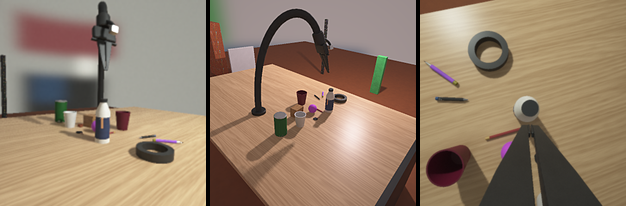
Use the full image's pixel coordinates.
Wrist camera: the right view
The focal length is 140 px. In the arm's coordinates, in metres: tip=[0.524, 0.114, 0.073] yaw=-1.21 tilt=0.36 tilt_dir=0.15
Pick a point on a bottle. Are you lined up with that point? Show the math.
Bottle: at (526, 109)
Where the gripper would land: (519, 119)
Gap right in the picture ~ 0.008 m
Gap up in the picture ~ 0.019 m
Picture right, in the arm's axes = (cos(yaw), sin(yaw)) = (cos(-1.21), sin(-1.21)) = (0.353, -0.936)
Picture up, in the arm's axes = (-sin(yaw), cos(yaw)) = (0.936, 0.353)
Move = gap right * picture right + gap up * picture up = 0.008 * (0.353, -0.936) + 0.019 * (0.936, 0.353) = (0.021, -0.001) m
Target = tip + move = (0.524, 0.114) + (0.021, -0.001) = (0.545, 0.113) m
Length of the move = sqrt(0.021**2 + (-0.001)**2) = 0.021 m
Lined up (within 0.02 m)? 0.021 >= 0.02, so no
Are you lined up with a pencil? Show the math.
Pencil: at (502, 134)
Where the gripper would land: (519, 119)
Gap right in the picture ~ -0.040 m
Gap up in the picture ~ -0.046 m
Picture right, in the arm's axes = (cos(yaw), sin(yaw)) = (cos(-1.21), sin(-1.21)) = (0.353, -0.936)
Picture up, in the arm's axes = (-sin(yaw), cos(yaw)) = (0.936, 0.353)
Move = gap right * picture right + gap up * picture up = -0.040 * (0.353, -0.936) + (-0.046) * (0.936, 0.353) = (-0.057, 0.021) m
Target = tip + move = (0.524, 0.114) + (-0.057, 0.021) = (0.467, 0.135) m
Length of the move = sqrt((-0.057)**2 + 0.021**2) = 0.061 m
Lined up (within 0.02 m)? 0.061 >= 0.02, so no
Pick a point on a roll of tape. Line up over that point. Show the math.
Roll of tape: at (484, 38)
Where the gripper would land: (519, 119)
Gap right in the picture ~ -0.101 m
Gap up in the picture ~ 0.222 m
Picture right, in the arm's axes = (cos(yaw), sin(yaw)) = (cos(-1.21), sin(-1.21)) = (0.353, -0.936)
Picture up, in the arm's axes = (-sin(yaw), cos(yaw)) = (0.936, 0.353)
Move = gap right * picture right + gap up * picture up = -0.101 * (0.353, -0.936) + 0.222 * (0.936, 0.353) = (0.172, 0.173) m
Target = tip + move = (0.524, 0.114) + (0.172, 0.173) = (0.696, 0.287) m
Length of the move = sqrt(0.172**2 + 0.173**2) = 0.244 m
Already lined up (within 0.02 m)? 0.244 >= 0.02, so no
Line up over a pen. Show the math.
Pen: at (450, 99)
Where the gripper would land: (519, 119)
Gap right in the picture ~ -0.183 m
Gap up in the picture ~ 0.044 m
Picture right, in the arm's axes = (cos(yaw), sin(yaw)) = (cos(-1.21), sin(-1.21)) = (0.353, -0.936)
Picture up, in the arm's axes = (-sin(yaw), cos(yaw)) = (0.936, 0.353)
Move = gap right * picture right + gap up * picture up = -0.183 * (0.353, -0.936) + 0.044 * (0.936, 0.353) = (-0.023, 0.187) m
Target = tip + move = (0.524, 0.114) + (-0.023, 0.187) = (0.501, 0.301) m
Length of the move = sqrt((-0.023)**2 + 0.187**2) = 0.188 m
Already lined up (within 0.02 m)? 0.188 >= 0.02, so no
